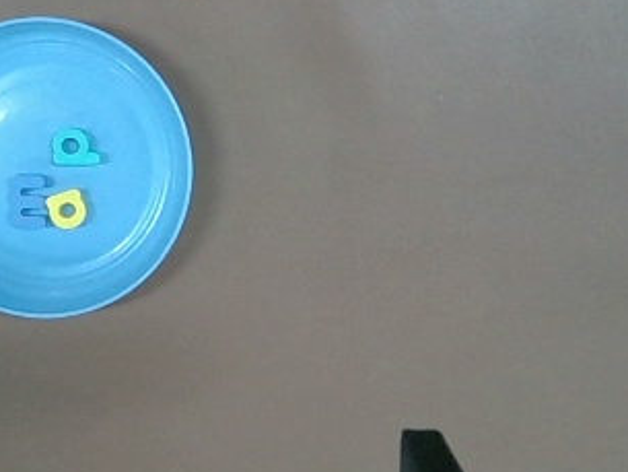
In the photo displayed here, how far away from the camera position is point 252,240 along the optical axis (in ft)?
1.805

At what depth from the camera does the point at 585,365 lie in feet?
1.930

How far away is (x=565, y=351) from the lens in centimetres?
58.5

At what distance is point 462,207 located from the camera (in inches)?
22.05

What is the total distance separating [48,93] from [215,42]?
0.117m

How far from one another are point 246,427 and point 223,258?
0.121 meters

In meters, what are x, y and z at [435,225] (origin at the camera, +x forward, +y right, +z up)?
(0.561, 0.081, 0.008)

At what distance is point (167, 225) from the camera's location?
526 mm

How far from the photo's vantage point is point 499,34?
0.541 m

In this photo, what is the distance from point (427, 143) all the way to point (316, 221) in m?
0.092

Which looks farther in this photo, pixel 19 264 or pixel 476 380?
pixel 476 380

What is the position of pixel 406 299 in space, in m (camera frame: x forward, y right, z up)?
(0.568, 0.062, -0.042)

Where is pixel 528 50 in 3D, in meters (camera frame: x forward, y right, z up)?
(0.545, 0.143, 0.125)

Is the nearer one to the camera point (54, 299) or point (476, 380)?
point (54, 299)

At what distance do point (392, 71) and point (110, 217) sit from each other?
21.5cm

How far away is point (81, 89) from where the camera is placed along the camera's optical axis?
514 mm

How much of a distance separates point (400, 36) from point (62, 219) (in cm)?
25.8

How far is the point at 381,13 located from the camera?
53.1 cm

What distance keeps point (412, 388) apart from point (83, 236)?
9.87 inches

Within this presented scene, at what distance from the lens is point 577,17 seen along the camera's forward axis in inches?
21.43
